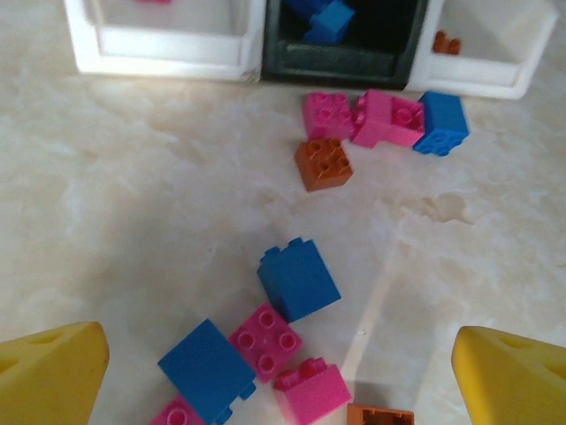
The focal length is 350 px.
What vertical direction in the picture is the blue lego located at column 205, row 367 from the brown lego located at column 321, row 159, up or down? down
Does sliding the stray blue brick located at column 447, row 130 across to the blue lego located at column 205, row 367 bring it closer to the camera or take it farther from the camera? closer
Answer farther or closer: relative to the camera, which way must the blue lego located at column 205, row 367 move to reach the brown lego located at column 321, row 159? farther
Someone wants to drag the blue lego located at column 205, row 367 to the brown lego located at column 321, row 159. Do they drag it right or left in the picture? right
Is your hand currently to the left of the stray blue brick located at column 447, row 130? Yep
